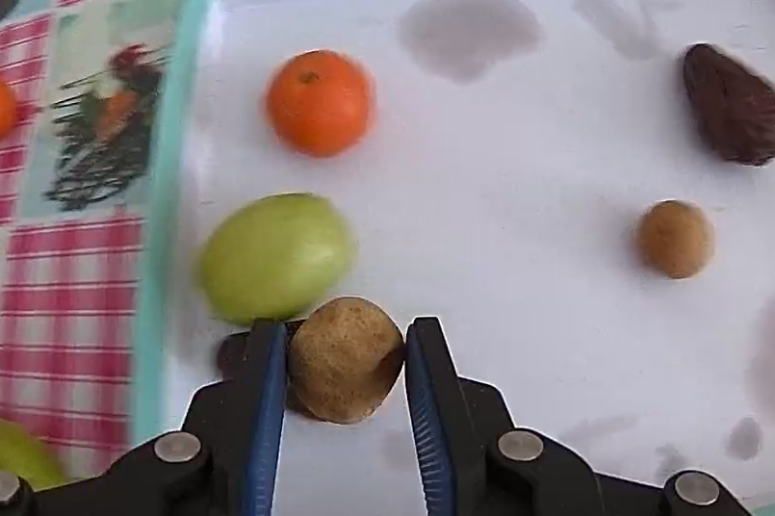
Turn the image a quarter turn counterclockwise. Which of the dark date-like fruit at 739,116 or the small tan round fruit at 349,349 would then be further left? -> the dark date-like fruit
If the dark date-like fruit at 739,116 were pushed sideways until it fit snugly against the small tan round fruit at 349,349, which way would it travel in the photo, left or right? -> left
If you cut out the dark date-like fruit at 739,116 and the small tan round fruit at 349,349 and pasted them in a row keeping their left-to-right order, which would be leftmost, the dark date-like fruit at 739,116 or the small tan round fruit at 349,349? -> the small tan round fruit
